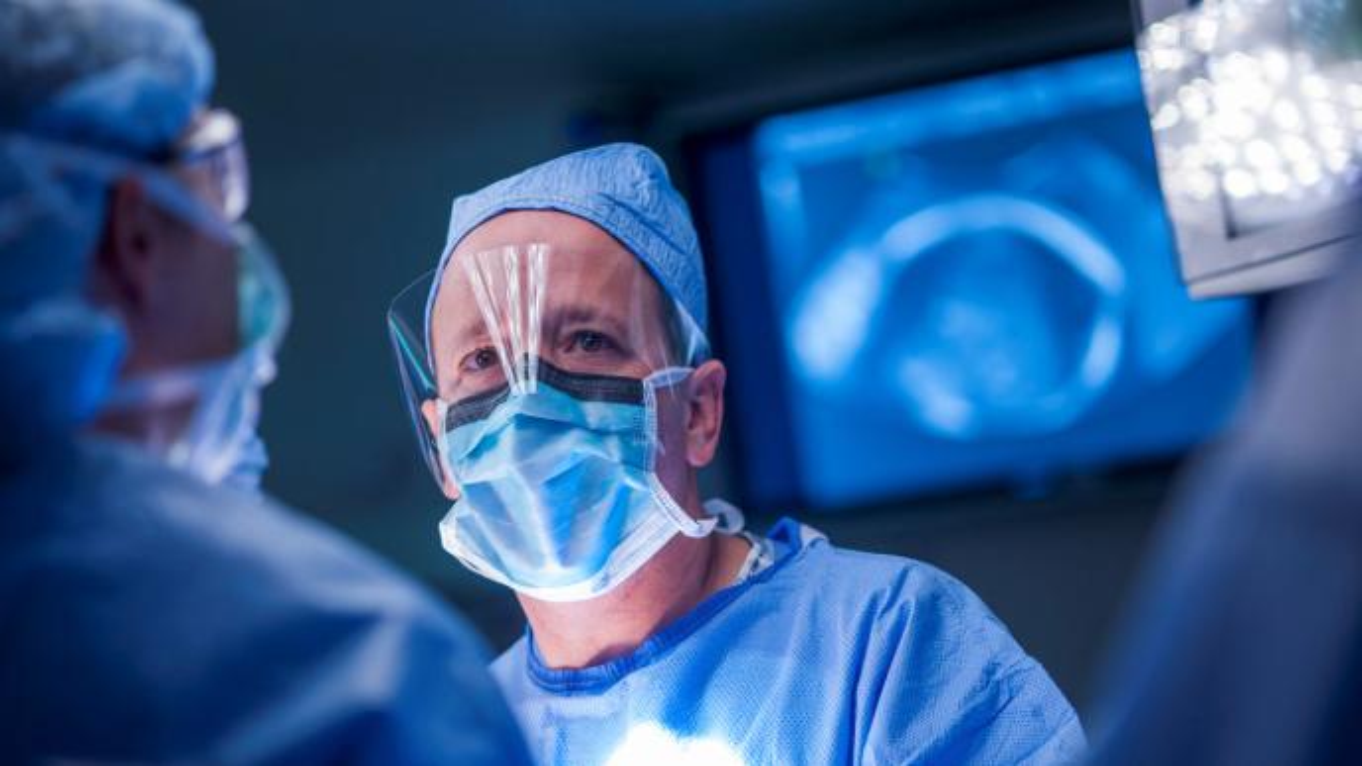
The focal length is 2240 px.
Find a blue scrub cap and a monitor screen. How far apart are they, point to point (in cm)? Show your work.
Blue scrub cap: pixel (608, 206), depth ≈ 158.9 cm
Monitor screen: pixel (959, 289), depth ≈ 264.3 cm
Gap across the image ≈ 37.9 cm
Depth gap = 264.3 − 158.9 = 105.4 cm
Straight-line distance = √(gap across the image² + depth gap²) = √(37.9² + 105.4²) = 112.0 cm
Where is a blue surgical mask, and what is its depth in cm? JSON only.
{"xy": [561, 483], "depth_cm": 150.4}
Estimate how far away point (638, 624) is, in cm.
154.9
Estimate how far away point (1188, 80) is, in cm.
146.4
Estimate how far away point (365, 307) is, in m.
2.882
